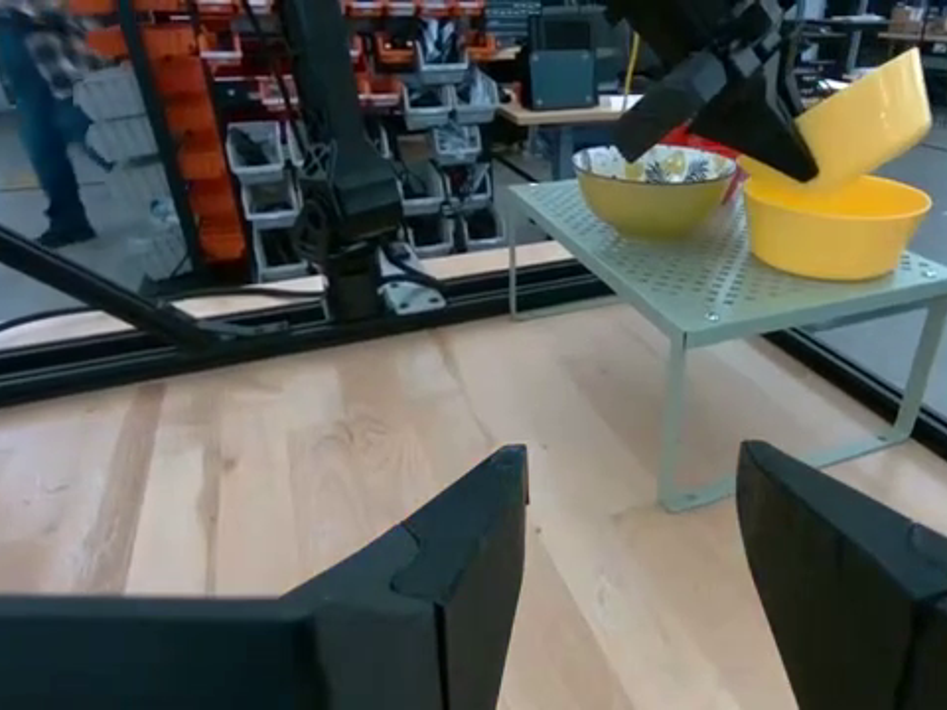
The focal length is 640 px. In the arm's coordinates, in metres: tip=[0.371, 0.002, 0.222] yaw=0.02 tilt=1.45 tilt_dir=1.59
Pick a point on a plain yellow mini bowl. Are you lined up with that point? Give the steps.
Plain yellow mini bowl: at (859, 109)
Where the gripper would land, going straight down: below the picture
Offset right in the picture ≈ 0.153 m
Offset up in the picture ≈ 0.285 m
Picture right, in the arm's axes = (cos(yaw), sin(yaw)) = (cos(0.02), sin(0.02)) = (1.000, 0.020)
Picture up, in the arm's axes = (-sin(yaw), cos(yaw)) = (-0.020, 1.000)
Move = offset right × picture right + offset up × picture up = 0.153 × (1.000, 0.020) + 0.285 × (-0.020, 1.000) = (0.147, 0.288) m
Target = tip + move = (0.371, 0.002) + (0.147, 0.288) = (0.518, 0.290) m
Length of the move = √(0.147² + 0.288²) = 0.323 m
Lined up (within 0.02 m)? 0.323 ≥ 0.02, so no
